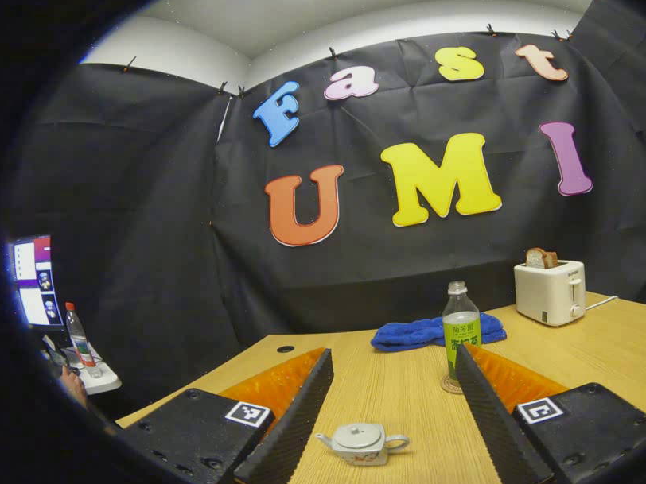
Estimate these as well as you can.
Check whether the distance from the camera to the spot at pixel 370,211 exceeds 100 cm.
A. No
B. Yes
A. No
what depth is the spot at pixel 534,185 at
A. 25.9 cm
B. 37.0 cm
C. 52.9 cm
C. 52.9 cm
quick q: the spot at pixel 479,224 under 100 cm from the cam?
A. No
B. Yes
B. Yes
